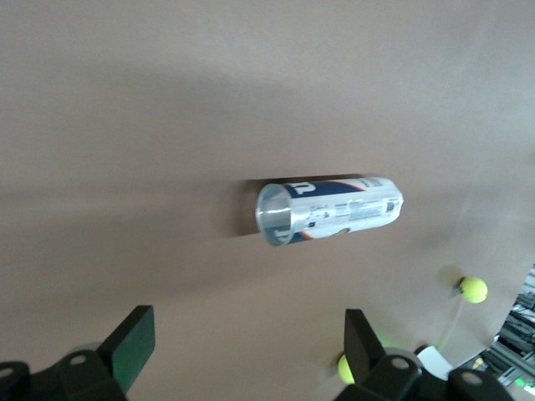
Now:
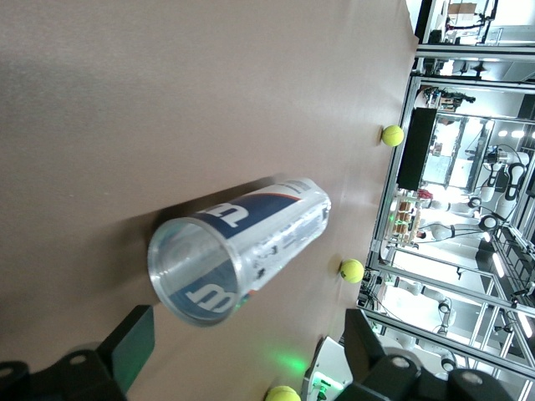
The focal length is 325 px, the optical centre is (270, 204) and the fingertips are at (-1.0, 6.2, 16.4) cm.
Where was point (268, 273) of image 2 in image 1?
[319, 227]
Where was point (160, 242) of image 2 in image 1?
[263, 196]
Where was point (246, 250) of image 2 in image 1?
[302, 207]
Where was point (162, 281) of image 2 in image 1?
[261, 216]
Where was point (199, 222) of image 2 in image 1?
[281, 187]
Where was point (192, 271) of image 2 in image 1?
[277, 216]
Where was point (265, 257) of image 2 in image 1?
[317, 216]
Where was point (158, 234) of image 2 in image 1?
[263, 190]
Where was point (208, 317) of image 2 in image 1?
[277, 242]
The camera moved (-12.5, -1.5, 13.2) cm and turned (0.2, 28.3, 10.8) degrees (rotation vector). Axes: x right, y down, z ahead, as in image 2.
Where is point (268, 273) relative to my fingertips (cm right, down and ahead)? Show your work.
Match in image 1: (319, 227)
Lens distortion: small
Corrected for the turn = (319, 227) rotated by (-0.2, -28.3, -10.8) degrees = (158, 235)
Parallax in x = 158 − 268 = -110 px
Pixels from centre = 158 − 270 = -112 px
Depth = (focal length × move right − pixels from centre × move ahead) ÷ parallax = (325 × (-12.5) − (-112) × 13.2) ÷ (-110) = (-4062.5 − (-1478.4)) ÷ (-110) = -2584.1 ÷ (-110) = 23.5 cm
Right of the camera = (x − centre x) × depth ÷ focal length = (268 − 270) × 23.5 ÷ 325 = -0.1 cm
Down from the camera = (y − centre y) × depth ÷ focal length = (273 − 204) × 23.5 ÷ 325 = 5.0 cm
From the fingertips = (right, down, depth) − fingertips = (-0.1, 5.0, 23.5) − (-1.0, 6.2, 16.4) = (0.9, -1.2, 7.1) cm
Would closing now pinch that exact spot? no
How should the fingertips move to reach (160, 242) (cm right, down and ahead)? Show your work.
Match in image 1: (263, 196)
Lens distortion: small
Corrected for the turn = (263, 196) rotated by (-0.2, -28.3, -10.8) degrees = (85, 215)
Parallax in x = 85 − 160 = -75 px
Pixels from centre = 85 − 270 = -185 px
Depth = (focal length × move right − pixels from centre × move ahead) ÷ parallax = (325 × (-12.5) − (-185) × 13.2) ÷ (-75) = (-4062.5 − (-2442)) ÷ (-75) = -1620.5 ÷ (-75) = 21.6 cm
Right of the camera = (x − centre x) × depth ÷ focal length = (160 − 270) × 21.6 ÷ 325 = -7.3 cm
Down from the camera = (y − centre y) × depth ÷ focal length = (242 − 204) × 21.6 ÷ 325 = 2.5 cm
From the fingertips = (right, down, depth) − fingertips = (-7.3, 2.5, 21.6) − (-1.0, 6.2, 16.4) = (-6.3, -3.7, 5.2) cm
Would closing now pinch that exact spot? no
